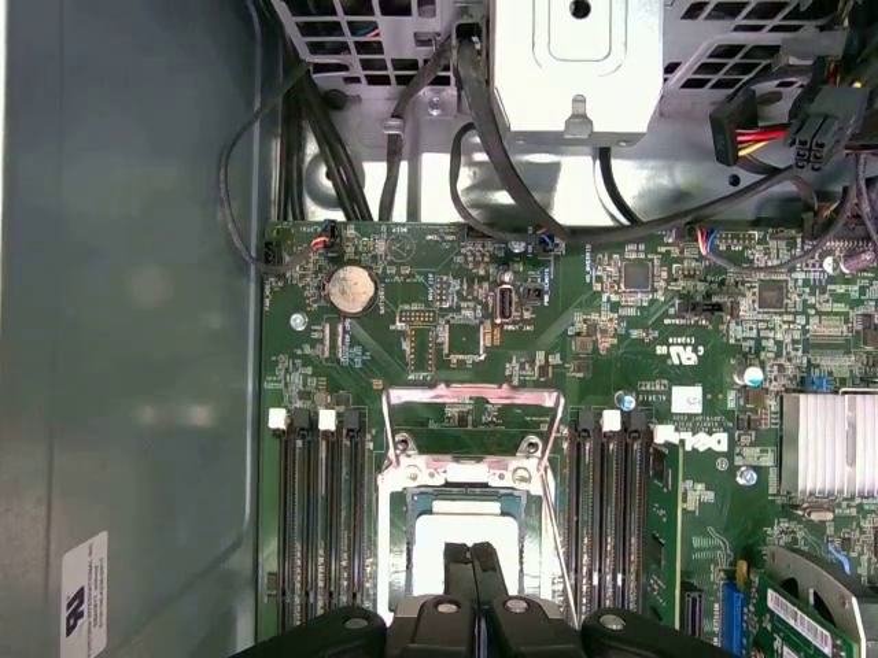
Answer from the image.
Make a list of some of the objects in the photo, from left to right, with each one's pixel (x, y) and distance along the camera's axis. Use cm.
1. black cable: [231, 222]; 19.9 cm
2. black memory slot: [290, 516]; 23.1 cm
3. black memory slot: [312, 491]; 23.1 cm
4. black memory slot: [332, 446]; 23.2 cm
5. black memory slot: [354, 444]; 23.1 cm
6. black cable: [441, 58]; 21.1 cm
7. black cable: [456, 159]; 19.4 cm
8. black cable: [476, 93]; 16.3 cm
9. black memory slot: [580, 429]; 21.7 cm
10. black memory slot: [598, 455]; 23.0 cm
11. black cable: [608, 178]; 23.9 cm
12. black memory slot: [615, 483]; 23.0 cm
13. black memory slot: [623, 442]; 22.8 cm
14. green expansion card: [645, 425]; 21.9 cm
15. blue connector slot: [733, 601]; 22.3 cm
16. black cable connector: [819, 135]; 14.5 cm
17. black cable: [819, 246]; 22.2 cm
18. silver heatsink: [830, 442]; 22.1 cm

